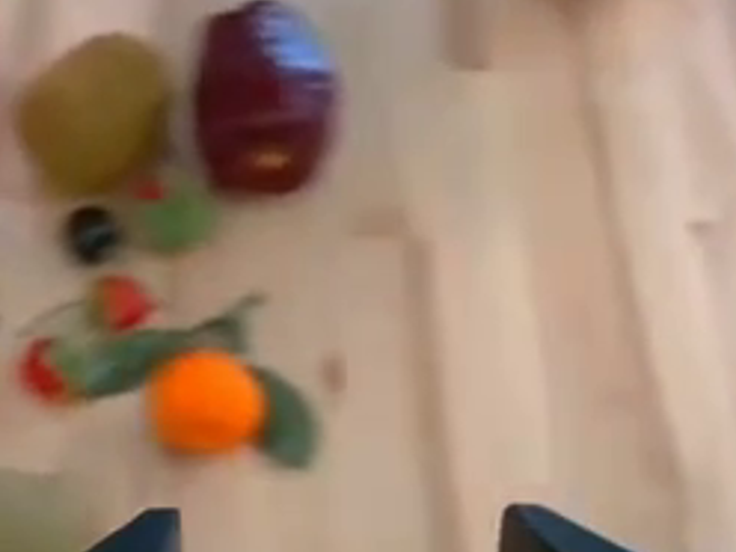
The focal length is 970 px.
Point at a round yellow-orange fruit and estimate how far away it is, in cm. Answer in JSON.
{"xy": [206, 402], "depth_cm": 37.0}
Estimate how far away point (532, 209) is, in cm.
45.8
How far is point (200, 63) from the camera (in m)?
0.418
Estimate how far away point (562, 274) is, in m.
0.447
